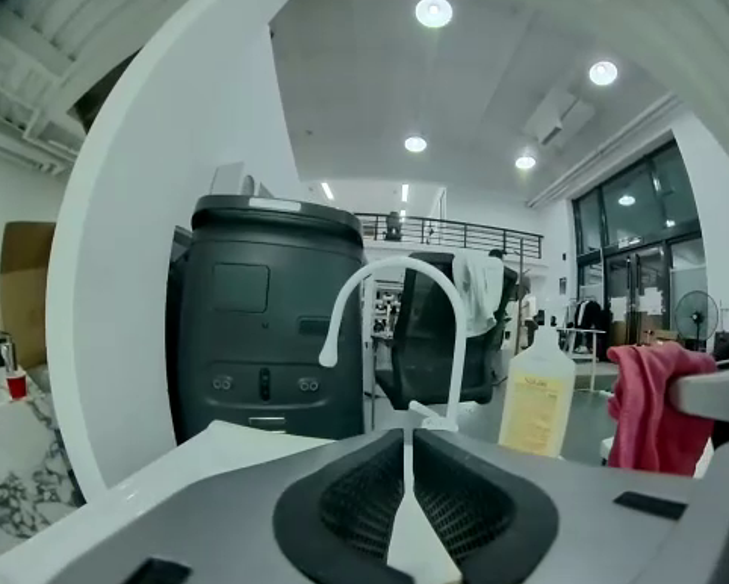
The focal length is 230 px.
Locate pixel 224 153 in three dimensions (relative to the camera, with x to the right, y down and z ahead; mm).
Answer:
(-1162, -1137, 1669)

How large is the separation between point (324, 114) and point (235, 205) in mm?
5384

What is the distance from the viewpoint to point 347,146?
5267mm

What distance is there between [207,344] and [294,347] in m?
0.238

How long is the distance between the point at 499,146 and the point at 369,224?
4.042m

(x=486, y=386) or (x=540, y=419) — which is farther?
(x=486, y=386)

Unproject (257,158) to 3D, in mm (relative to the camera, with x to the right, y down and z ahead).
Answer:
(-1084, -1335, 2121)

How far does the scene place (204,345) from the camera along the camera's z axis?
566 mm

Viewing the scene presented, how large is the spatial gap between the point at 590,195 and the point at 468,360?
7610 millimetres

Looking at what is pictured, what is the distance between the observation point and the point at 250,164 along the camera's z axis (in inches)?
75.81

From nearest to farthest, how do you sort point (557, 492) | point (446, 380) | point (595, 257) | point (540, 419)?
point (557, 492) < point (540, 419) < point (446, 380) < point (595, 257)

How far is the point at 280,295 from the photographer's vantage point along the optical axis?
24.16 inches

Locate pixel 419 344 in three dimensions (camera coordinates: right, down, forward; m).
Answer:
(0.223, 0.213, 0.898)

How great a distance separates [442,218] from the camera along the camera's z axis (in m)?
6.173

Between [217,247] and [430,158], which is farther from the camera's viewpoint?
[430,158]

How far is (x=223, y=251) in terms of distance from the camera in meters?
0.590

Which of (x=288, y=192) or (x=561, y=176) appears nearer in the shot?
(x=288, y=192)

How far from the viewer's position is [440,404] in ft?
2.859

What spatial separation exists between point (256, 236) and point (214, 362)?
0.352m

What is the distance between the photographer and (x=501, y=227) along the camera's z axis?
5.995 m

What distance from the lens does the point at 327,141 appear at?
5159 millimetres

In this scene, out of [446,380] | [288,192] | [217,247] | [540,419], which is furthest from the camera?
[288,192]

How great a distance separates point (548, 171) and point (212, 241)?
791.7cm
